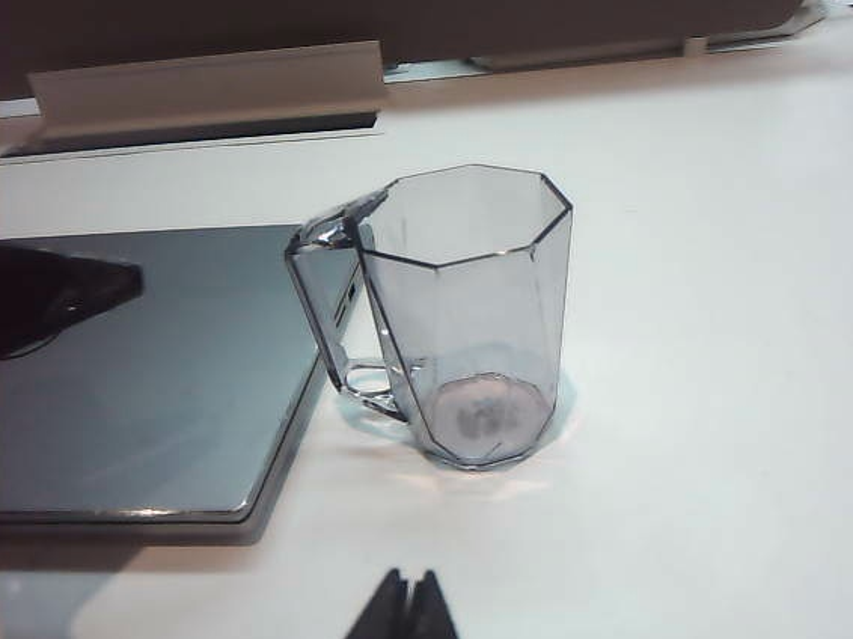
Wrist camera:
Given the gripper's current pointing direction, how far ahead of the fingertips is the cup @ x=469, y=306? 13.7 cm
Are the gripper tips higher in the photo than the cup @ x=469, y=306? no
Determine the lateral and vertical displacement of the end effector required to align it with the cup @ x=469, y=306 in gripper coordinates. right 0.3 cm; down 3.0 cm
